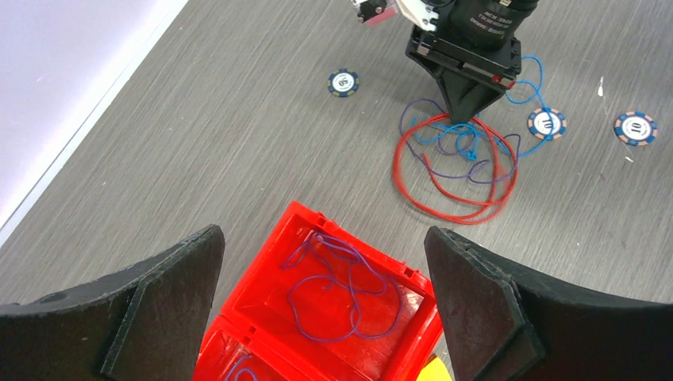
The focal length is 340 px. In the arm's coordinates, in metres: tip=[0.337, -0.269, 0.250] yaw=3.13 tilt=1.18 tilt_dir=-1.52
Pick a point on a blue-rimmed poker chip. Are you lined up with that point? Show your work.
Blue-rimmed poker chip: at (636, 131)
Going straight down, the gripper lands at: (366, 272)
Gap right in the image ≈ 0.299 m
Gap up in the image ≈ 0.144 m
Image right, in the arm's axes = (cos(yaw), sin(yaw)) = (cos(3.13), sin(3.13)) = (-1.000, 0.012)
Image up, in the arm's axes = (-sin(yaw), cos(yaw)) = (-0.012, -1.000)
Move = gap right · image right + gap up · image up = 0.299 · (-1.000, 0.012) + 0.144 · (-0.012, -1.000) = (-0.301, -0.140) m
Goal = tip + move = (0.337, -0.269) + (-0.301, -0.140) = (0.036, -0.409) m
Distance to move = √((-0.301)² + (-0.140)²) = 0.332 m
Lined up (within 0.02 m)? 0.332 ≥ 0.02, so no
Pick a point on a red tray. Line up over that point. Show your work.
Red tray: at (255, 319)
Going straight down, the gripper lands at: (366, 272)
Gap right in the image ≈ -0.096 m
Gap up in the image ≈ -0.044 m
Image right, in the arm's axes = (cos(yaw), sin(yaw)) = (cos(3.13), sin(3.13)) = (-1.000, 0.012)
Image up, in the arm's axes = (-sin(yaw), cos(yaw)) = (-0.012, -1.000)
Move = gap right · image right + gap up · image up = -0.096 · (-1.000, 0.012) + (-0.044) · (-0.012, -1.000) = (0.097, 0.043) m
Goal = tip + move = (0.337, -0.269) + (0.097, 0.043) = (0.434, -0.226) m
Distance to move = √(0.097² + 0.043²) = 0.106 m
Lined up to begin with (within 0.02 m)? 0.106 ≥ 0.02, so no
